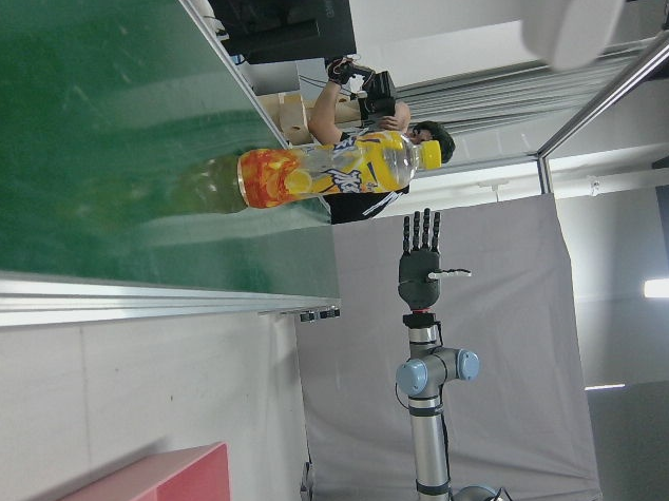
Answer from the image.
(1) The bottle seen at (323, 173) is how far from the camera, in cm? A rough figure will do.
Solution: 52
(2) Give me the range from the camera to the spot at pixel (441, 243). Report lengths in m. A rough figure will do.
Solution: 1.66
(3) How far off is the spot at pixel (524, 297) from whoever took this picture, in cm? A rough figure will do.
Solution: 160
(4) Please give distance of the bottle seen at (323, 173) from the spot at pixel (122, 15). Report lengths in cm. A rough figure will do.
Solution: 25
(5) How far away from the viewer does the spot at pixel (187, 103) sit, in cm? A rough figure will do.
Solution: 40
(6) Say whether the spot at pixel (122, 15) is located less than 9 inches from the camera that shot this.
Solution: No.
